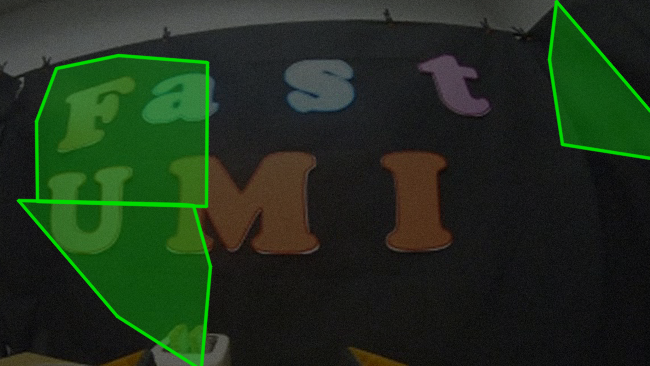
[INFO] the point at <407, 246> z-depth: 34.1 inches
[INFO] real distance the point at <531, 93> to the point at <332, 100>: 25.3 inches
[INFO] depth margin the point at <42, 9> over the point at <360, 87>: 17.5 inches
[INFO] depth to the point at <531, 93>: 39.3 inches
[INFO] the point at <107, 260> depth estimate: 32.7 inches
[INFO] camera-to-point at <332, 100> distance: 37.3 inches
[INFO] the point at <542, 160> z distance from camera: 37.2 inches
